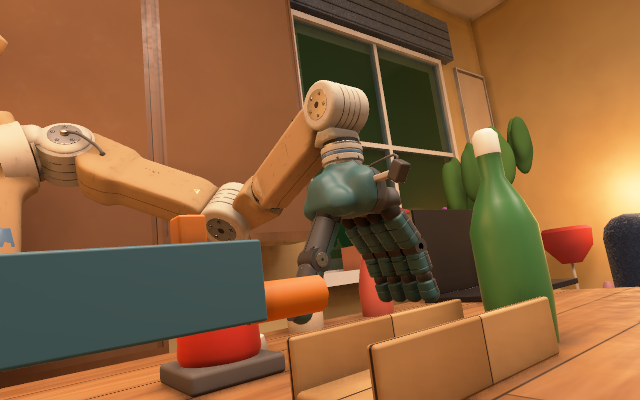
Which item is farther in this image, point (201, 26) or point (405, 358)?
point (201, 26)

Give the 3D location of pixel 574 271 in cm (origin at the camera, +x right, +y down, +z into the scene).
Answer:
(142.1, 39.9, 227.7)

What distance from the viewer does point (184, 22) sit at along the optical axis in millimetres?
1356

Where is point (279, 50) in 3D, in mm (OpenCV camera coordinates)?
(-156, -577, 1575)

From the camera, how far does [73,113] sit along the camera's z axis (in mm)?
1097

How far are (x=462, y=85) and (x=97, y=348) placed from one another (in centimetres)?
290.5

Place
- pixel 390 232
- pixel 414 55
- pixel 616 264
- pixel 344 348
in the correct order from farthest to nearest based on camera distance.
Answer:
pixel 414 55, pixel 616 264, pixel 390 232, pixel 344 348

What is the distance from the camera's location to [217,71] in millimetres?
1391

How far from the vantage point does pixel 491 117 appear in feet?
9.48

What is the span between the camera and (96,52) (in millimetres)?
1167

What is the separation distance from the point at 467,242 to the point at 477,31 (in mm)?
2432

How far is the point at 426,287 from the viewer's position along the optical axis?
22.06 inches

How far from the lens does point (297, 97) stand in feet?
5.18

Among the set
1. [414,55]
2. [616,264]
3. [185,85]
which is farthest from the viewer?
[414,55]

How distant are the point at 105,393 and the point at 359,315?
570 mm

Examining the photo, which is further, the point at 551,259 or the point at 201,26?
the point at 551,259

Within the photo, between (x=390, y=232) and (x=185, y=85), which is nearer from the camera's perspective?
(x=390, y=232)

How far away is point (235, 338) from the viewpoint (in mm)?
441

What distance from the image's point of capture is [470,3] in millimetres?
2835

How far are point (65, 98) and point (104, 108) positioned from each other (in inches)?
3.71

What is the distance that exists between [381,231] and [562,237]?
2065 mm

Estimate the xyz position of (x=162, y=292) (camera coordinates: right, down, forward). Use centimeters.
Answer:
(-8.3, 4.9, 21.4)

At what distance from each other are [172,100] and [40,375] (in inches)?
31.85
